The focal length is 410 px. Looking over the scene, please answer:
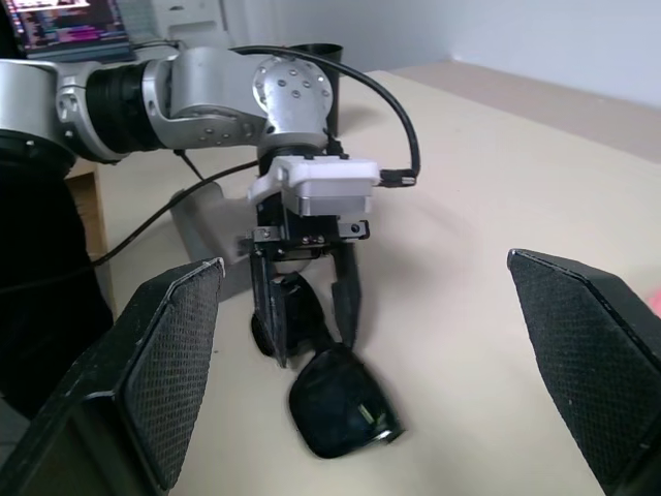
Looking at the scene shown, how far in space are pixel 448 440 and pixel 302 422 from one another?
0.079 m

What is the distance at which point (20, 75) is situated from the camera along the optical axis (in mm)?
265

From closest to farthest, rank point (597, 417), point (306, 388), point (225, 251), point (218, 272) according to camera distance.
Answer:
point (597, 417)
point (218, 272)
point (306, 388)
point (225, 251)

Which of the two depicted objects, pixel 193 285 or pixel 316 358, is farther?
pixel 316 358

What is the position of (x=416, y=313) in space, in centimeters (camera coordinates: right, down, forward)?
(6.4, 5.0, 29.6)

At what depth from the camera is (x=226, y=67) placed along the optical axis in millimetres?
267

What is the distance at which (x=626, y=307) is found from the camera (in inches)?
2.63

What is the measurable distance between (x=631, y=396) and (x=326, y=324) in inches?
9.49

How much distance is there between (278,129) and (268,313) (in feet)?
0.389

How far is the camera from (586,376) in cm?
7.2

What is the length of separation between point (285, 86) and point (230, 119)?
42mm

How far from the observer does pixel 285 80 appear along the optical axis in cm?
27.3

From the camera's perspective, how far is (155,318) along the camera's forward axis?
0.221 ft

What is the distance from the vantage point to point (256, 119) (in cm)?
26.9

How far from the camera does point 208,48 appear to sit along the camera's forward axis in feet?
0.871

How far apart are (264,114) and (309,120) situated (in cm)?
2.9

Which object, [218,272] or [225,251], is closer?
[218,272]

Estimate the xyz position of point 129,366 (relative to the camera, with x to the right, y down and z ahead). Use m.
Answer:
(-0.029, 0.018, 0.059)

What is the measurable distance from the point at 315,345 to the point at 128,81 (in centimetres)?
21.4

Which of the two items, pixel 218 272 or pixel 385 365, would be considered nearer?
pixel 218 272

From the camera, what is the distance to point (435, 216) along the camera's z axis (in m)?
0.400

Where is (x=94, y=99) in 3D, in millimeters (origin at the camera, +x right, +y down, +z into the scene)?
(-156, -97, 273)

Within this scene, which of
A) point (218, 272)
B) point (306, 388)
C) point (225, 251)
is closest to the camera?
point (218, 272)
